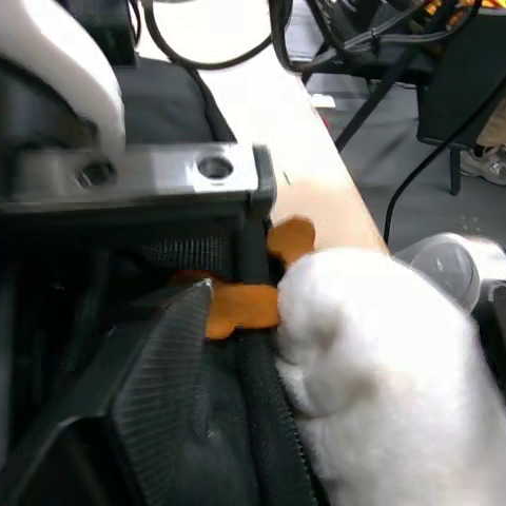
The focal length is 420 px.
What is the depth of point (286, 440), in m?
0.099
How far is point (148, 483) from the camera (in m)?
0.062
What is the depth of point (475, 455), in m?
0.088
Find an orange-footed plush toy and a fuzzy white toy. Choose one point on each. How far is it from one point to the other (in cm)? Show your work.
Orange-footed plush toy: at (241, 306), depth ≈ 11.0 cm
Fuzzy white toy: at (406, 424), depth ≈ 8.9 cm
Difference in the image plane ≈ 4.5 cm
Depth difference = 11.0 − 8.9 = 2.1 cm
Straight-line distance = √(difference in the image plane² + depth difference²) = √(4.5² + 2.1²) = 5.0 cm
